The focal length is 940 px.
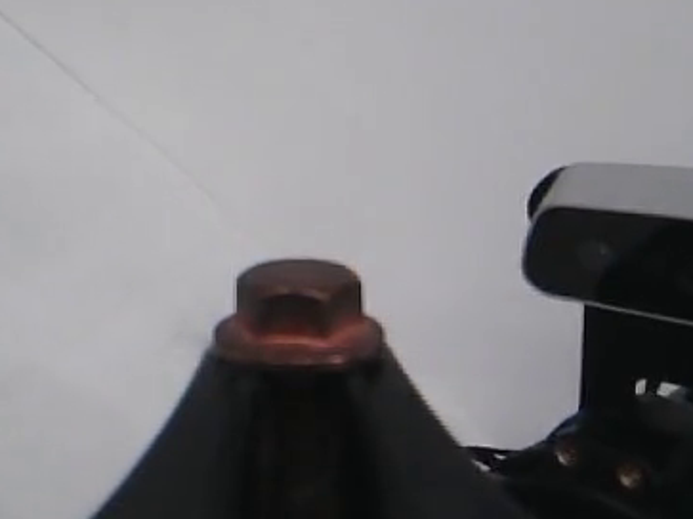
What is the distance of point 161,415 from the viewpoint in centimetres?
55.4

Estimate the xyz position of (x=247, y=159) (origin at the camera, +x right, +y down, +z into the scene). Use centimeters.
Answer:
(-7.6, -7.7, 71.9)

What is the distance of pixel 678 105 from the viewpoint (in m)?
0.615

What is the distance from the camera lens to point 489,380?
0.723 metres

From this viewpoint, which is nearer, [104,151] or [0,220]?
[0,220]

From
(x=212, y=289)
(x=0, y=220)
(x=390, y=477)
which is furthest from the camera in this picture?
(x=212, y=289)

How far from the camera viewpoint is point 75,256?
1.964 ft

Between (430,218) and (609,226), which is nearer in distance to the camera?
(609,226)

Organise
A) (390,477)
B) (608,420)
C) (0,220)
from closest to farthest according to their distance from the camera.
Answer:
(390,477), (608,420), (0,220)

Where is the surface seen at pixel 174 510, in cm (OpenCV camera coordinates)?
(-1.4, 2.1, 8.1)

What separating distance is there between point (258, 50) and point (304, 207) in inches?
4.90

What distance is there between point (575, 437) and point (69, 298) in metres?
0.435

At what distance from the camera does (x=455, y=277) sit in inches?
27.68

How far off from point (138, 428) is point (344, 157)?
25.9 centimetres

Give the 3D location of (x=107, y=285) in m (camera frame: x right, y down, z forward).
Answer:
(-0.152, 0.017, 0.600)

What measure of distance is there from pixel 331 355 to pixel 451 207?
584 millimetres

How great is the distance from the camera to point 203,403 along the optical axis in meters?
0.099

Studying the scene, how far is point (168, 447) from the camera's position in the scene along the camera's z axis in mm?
91

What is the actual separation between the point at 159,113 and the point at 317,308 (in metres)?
0.647

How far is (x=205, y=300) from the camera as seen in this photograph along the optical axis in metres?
0.652

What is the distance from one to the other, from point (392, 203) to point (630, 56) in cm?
19.4

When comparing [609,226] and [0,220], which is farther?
[0,220]

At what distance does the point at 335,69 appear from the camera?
0.672 m
